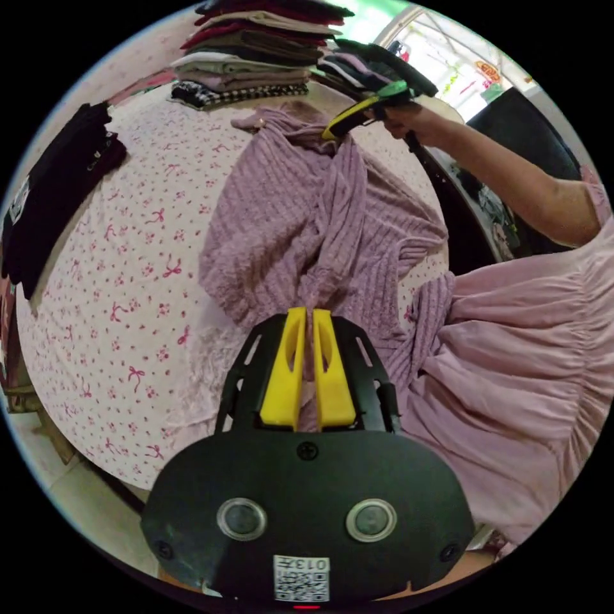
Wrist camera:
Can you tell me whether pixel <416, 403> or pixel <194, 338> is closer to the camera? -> pixel <194, 338>
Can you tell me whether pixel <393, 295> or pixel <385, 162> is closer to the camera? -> pixel <393, 295>
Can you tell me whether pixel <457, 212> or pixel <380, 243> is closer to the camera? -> pixel <380, 243>
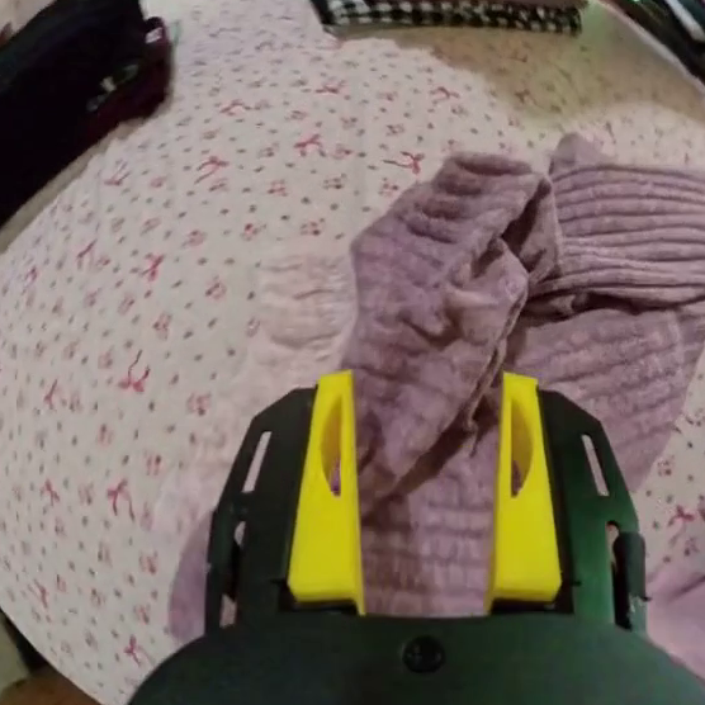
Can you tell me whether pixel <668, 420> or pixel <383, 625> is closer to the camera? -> pixel <383, 625>
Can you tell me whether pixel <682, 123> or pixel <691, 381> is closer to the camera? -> pixel <691, 381>
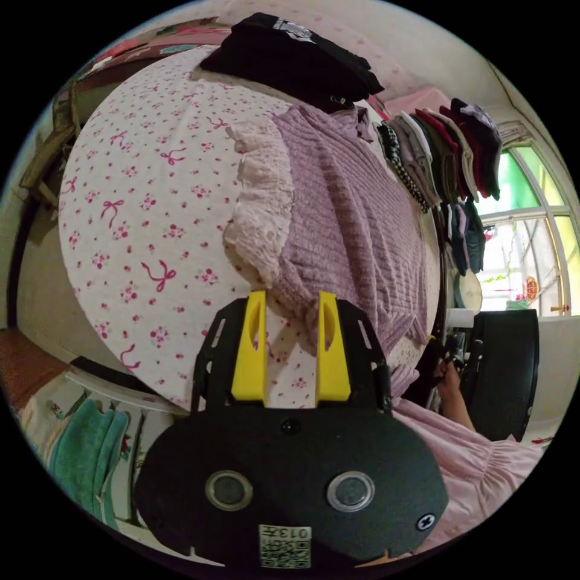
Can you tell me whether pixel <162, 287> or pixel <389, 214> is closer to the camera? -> pixel <162, 287>
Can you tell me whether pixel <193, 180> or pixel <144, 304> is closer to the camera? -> pixel <144, 304>
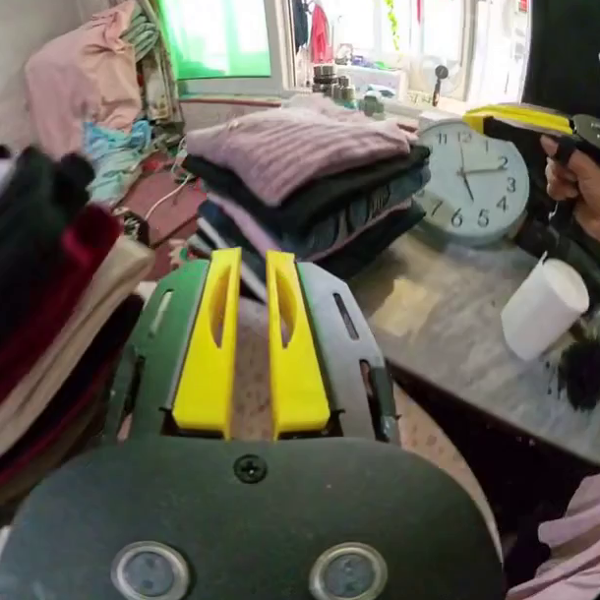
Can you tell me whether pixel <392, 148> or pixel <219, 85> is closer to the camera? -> pixel <392, 148>
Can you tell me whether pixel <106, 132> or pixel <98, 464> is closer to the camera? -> pixel <98, 464>
